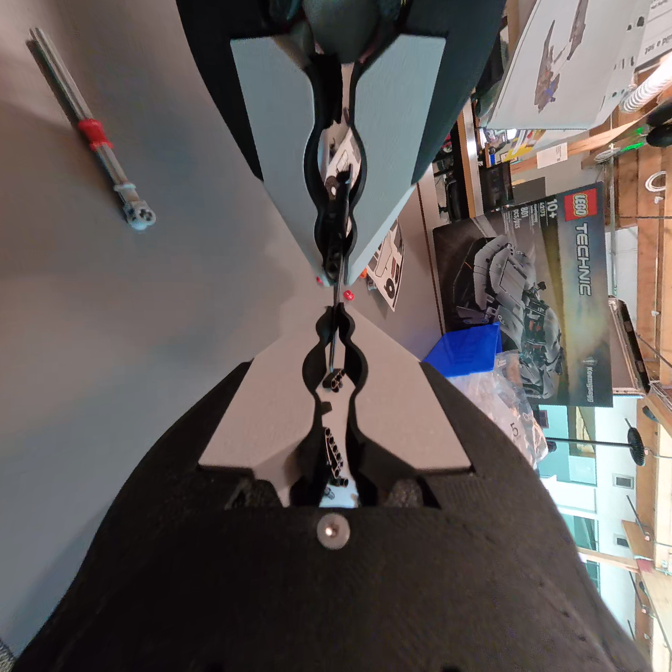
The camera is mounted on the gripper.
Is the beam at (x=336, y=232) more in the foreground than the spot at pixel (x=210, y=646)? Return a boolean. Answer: false
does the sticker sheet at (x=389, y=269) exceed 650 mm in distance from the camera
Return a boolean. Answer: false
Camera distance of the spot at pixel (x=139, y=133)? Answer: 12.0 cm
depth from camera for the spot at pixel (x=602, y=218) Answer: 44.9 cm
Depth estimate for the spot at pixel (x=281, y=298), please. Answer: 18.5 cm
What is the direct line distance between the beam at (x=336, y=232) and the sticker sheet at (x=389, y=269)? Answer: 20.1 cm
